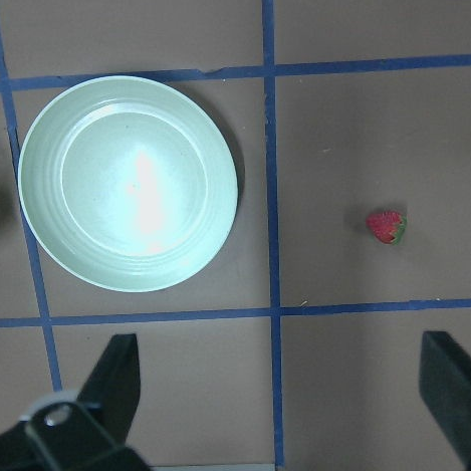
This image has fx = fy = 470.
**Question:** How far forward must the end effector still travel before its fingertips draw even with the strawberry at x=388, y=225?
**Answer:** 27.9 cm.

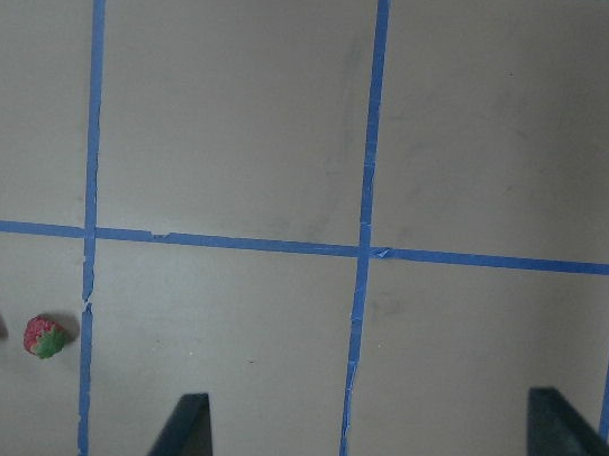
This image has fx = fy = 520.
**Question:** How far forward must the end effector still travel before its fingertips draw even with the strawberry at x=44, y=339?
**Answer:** 27.6 cm.

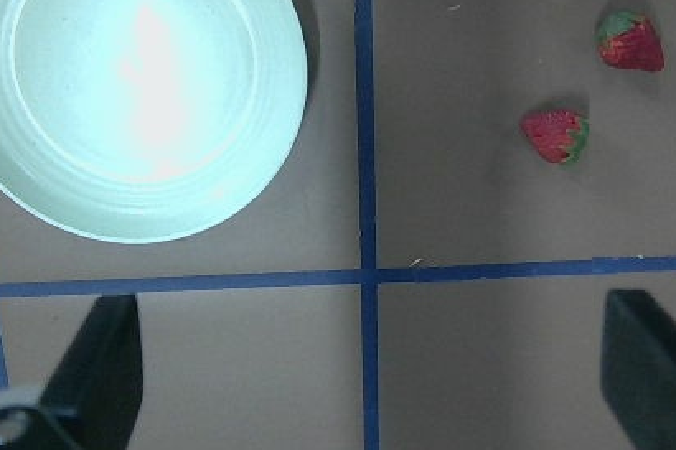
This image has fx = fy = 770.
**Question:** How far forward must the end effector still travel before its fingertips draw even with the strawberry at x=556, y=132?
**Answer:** 27.2 cm.

